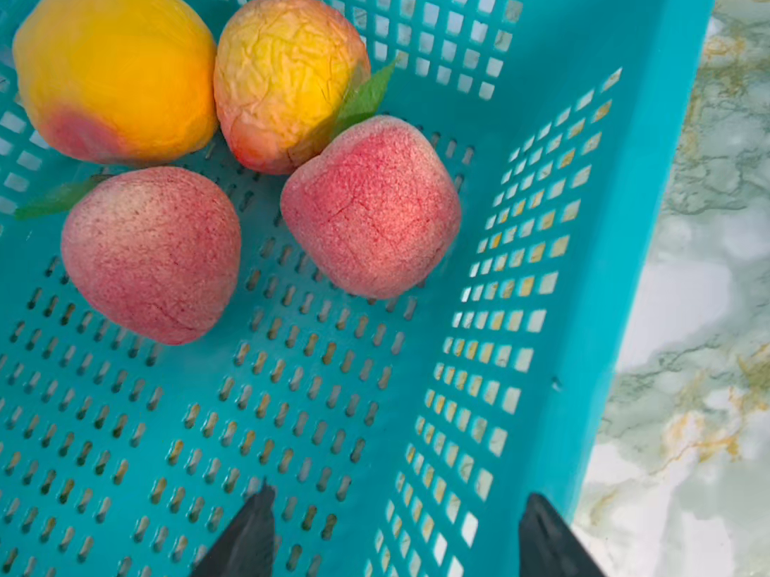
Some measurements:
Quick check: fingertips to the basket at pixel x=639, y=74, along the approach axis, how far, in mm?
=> Around 79 mm to go.
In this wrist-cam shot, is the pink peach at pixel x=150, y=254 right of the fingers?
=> No.
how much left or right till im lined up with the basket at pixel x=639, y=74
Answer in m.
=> Roughly 0.071 m to the right.
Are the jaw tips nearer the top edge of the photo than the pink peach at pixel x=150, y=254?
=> No.
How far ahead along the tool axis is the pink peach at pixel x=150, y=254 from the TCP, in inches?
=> The pink peach at pixel x=150, y=254 is 3.6 in ahead.
